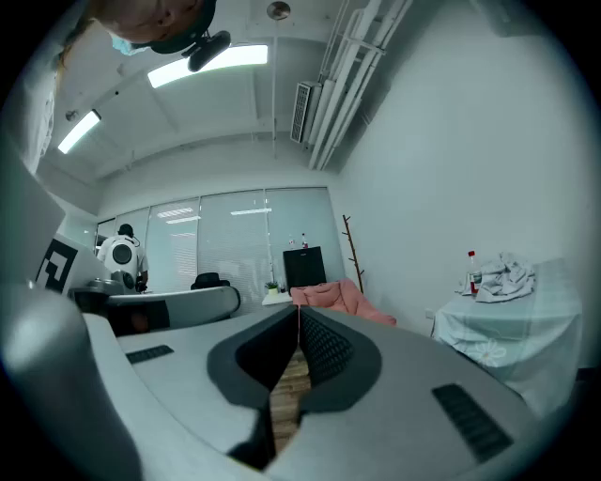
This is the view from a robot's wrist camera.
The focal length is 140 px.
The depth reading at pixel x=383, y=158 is 137 centimetres.
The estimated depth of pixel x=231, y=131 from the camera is 189 centimetres.
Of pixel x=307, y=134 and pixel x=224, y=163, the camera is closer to pixel x=307, y=134.
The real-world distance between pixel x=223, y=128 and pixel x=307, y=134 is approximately 141 centimetres.
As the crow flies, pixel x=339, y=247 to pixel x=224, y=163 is 244 centimetres.
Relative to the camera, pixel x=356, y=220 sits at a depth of 211 centimetres.
